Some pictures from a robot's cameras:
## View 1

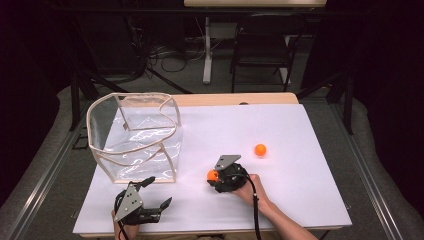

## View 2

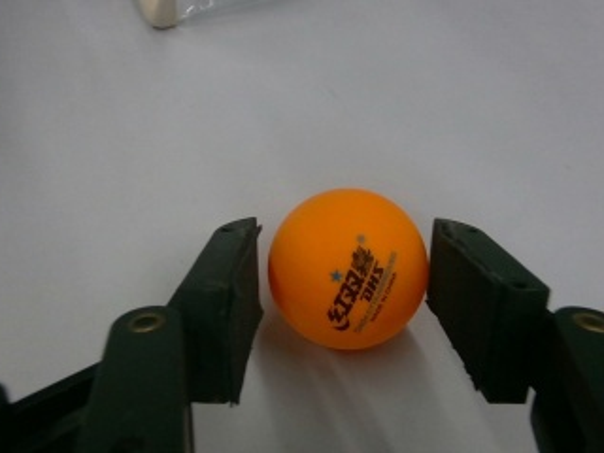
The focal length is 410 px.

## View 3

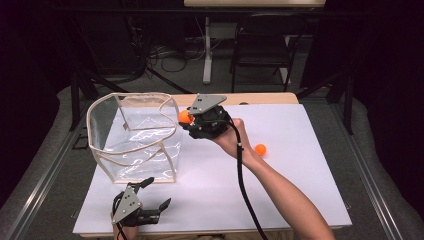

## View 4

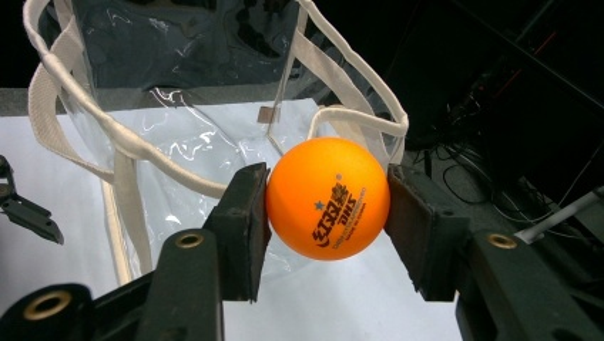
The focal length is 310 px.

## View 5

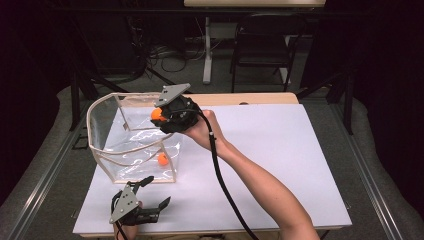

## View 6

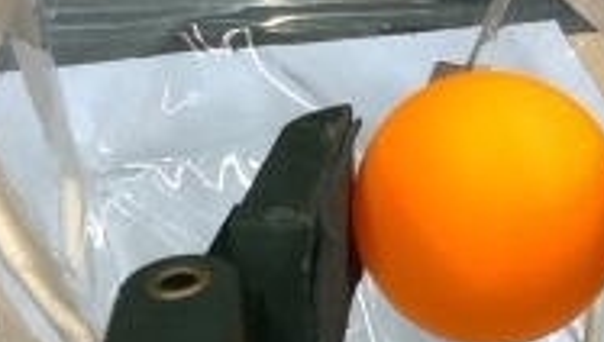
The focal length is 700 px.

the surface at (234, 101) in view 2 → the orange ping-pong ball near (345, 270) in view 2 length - 4 inches
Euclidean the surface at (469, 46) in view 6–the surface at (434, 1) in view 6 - 3 inches
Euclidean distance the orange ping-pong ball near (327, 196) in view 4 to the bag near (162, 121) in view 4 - 15 inches
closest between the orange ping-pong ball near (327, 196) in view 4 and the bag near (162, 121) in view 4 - the orange ping-pong ball
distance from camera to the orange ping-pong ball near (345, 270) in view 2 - 3 inches
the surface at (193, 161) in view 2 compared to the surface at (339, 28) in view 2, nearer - the surface at (193, 161) in view 2
